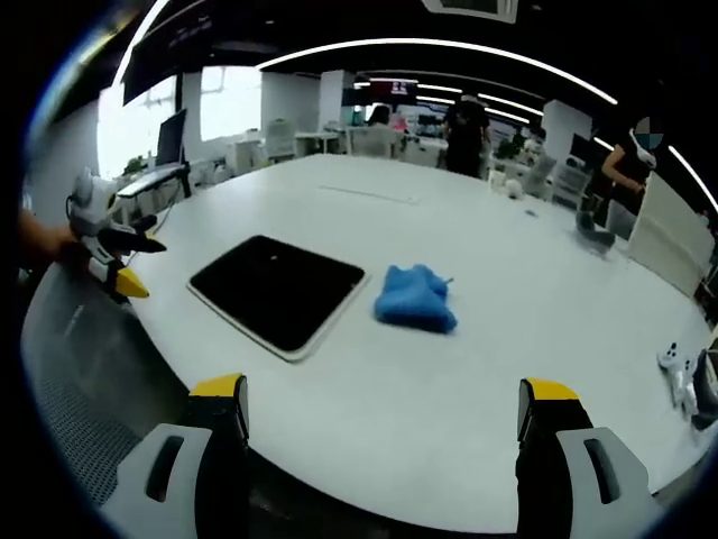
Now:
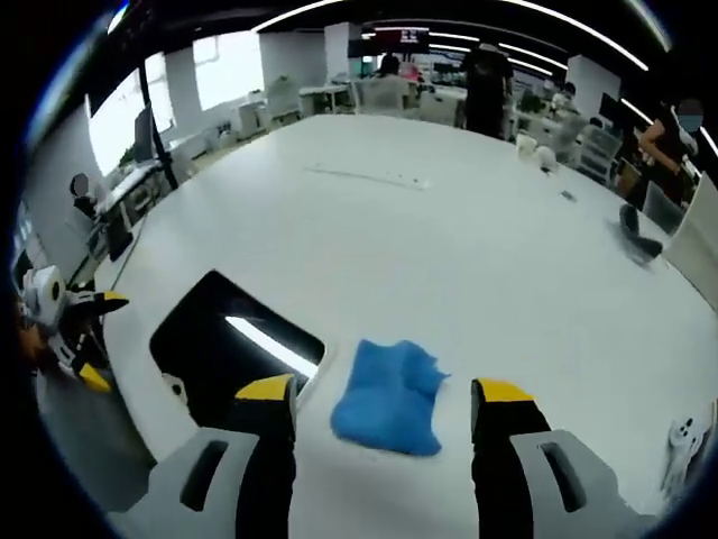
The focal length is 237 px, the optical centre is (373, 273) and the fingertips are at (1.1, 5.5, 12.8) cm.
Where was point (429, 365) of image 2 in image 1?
[437, 280]
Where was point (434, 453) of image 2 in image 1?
[455, 323]
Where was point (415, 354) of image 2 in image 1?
[428, 272]
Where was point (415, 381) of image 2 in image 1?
[431, 283]
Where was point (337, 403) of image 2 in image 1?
[377, 298]
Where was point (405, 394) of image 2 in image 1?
[427, 289]
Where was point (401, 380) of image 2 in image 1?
[423, 280]
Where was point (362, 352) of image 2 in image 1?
[392, 271]
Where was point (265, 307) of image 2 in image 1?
[311, 253]
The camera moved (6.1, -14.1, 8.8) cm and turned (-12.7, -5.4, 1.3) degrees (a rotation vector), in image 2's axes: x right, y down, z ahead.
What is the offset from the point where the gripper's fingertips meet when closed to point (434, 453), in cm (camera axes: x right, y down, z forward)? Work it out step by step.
In image 1: (455, 323)
Lens distortion: too large to triangulate
Depth by eye ~ 14.0 cm
Right of the camera ~ 4.7 cm
Down from the camera ~ 13.9 cm
From the fingertips = (right, down, depth) - fingertips = (4.7, 13.9, 14.0) - (1.1, 5.5, 12.8) = (3.6, 8.4, 1.2) cm
Would the fingertips close on that exact spot? no
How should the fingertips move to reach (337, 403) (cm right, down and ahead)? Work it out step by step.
In image 1: (377, 298)
Lens distortion: too large to triangulate
Depth by eye ~ 18.0 cm
Right of the camera ~ -3.1 cm
Down from the camera ~ 11.2 cm
From the fingertips = (right, down, depth) - fingertips = (-3.1, 11.2, 18.0) - (1.1, 5.5, 12.8) = (-4.2, 5.7, 5.2) cm
Would the fingertips close on that exact spot? no
